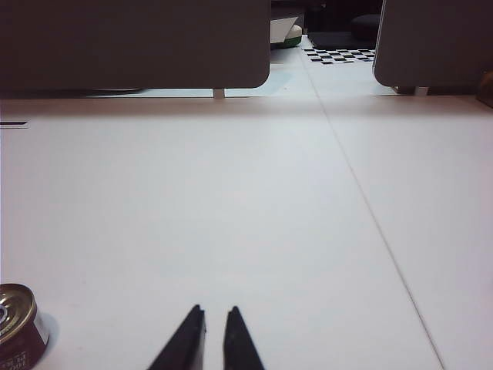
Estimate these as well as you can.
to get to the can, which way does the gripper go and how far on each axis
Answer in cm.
13.7 to the left, 11.7 down and 7.5 forward
